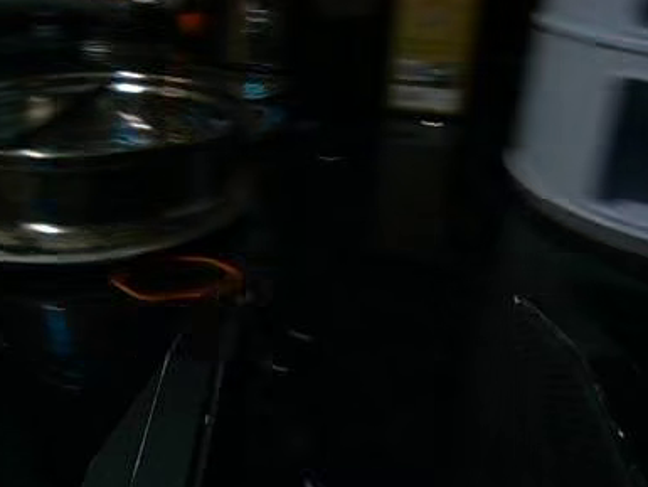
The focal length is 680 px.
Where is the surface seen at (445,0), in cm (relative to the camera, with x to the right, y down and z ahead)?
(10.5, -21.0, 58.2)

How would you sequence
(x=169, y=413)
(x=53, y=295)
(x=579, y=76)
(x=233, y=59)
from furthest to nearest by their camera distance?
1. (x=233, y=59)
2. (x=579, y=76)
3. (x=53, y=295)
4. (x=169, y=413)

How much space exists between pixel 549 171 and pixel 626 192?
4.7cm

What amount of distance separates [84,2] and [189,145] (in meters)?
0.439

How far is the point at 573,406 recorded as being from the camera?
8.7 centimetres

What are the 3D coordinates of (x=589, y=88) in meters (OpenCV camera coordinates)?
(0.151, -0.088, 0.384)

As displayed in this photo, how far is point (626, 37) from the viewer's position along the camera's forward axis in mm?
361

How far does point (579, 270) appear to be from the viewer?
14.32 inches

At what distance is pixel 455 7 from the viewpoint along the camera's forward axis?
0.584 m

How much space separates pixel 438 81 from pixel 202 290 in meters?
0.373

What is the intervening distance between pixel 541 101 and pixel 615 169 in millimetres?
65

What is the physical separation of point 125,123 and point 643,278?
31.4cm

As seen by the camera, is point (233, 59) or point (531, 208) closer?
point (531, 208)

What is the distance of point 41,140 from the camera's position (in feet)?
1.320

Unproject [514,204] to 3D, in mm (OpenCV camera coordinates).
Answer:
(123, -26, 442)

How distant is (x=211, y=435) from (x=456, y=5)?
569 millimetres

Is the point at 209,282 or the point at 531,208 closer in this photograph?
the point at 209,282

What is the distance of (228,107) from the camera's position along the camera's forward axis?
409 millimetres

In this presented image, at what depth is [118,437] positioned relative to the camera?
7.7 centimetres

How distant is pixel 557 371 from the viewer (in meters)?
0.092

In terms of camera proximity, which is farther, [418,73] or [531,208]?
[418,73]

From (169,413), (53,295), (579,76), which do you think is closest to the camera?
(169,413)

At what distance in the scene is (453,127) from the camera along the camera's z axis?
23.74 inches
